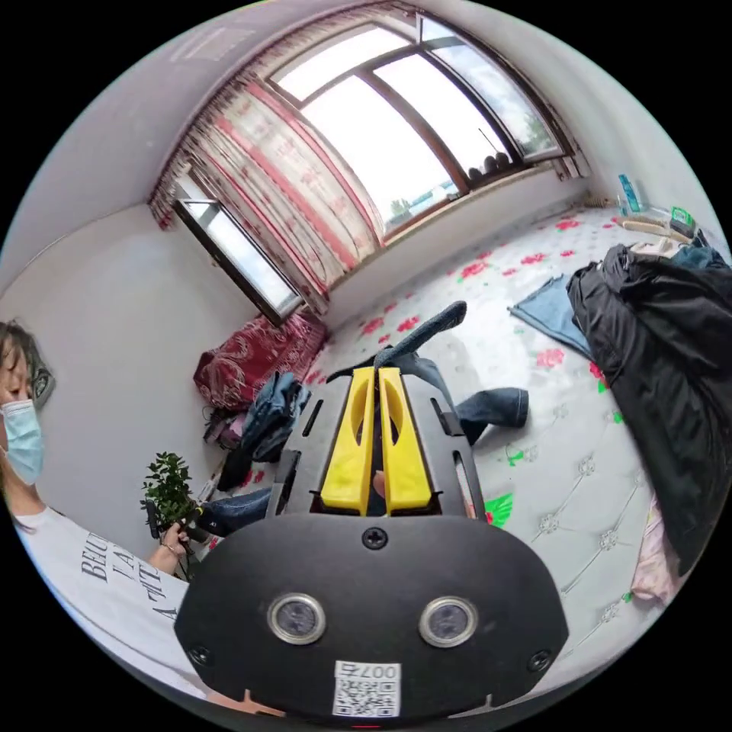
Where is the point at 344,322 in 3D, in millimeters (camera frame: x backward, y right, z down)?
(-1877, -209, -447)

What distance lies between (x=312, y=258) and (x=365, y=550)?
1.830 metres

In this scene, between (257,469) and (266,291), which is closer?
(257,469)

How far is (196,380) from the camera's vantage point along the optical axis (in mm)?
1300

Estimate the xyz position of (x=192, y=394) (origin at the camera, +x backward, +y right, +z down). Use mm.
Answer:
(-1279, -1307, 161)

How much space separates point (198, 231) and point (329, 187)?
103.7 cm

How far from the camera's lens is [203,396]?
1.345m

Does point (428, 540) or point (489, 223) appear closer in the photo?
point (428, 540)

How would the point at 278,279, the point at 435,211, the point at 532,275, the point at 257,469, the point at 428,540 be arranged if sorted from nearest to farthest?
1. the point at 428,540
2. the point at 532,275
3. the point at 257,469
4. the point at 435,211
5. the point at 278,279

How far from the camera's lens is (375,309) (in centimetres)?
166.1

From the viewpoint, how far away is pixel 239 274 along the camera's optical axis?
4.338ft

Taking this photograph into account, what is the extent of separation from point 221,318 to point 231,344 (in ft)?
1.841

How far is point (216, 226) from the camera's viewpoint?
1.448m

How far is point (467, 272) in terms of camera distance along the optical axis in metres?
1.137

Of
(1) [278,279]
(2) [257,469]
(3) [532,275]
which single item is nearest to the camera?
(3) [532,275]

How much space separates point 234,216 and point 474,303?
1851 millimetres

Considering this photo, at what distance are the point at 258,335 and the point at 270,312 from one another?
208 mm

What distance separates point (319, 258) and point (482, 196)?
131.7 cm

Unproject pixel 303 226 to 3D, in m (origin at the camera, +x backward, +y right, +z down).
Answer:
(-1.385, -0.492, -1.124)

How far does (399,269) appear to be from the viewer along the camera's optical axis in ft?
4.965

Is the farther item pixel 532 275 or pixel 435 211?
pixel 435 211

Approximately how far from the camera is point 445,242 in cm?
133.8

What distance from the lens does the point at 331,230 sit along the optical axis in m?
1.411
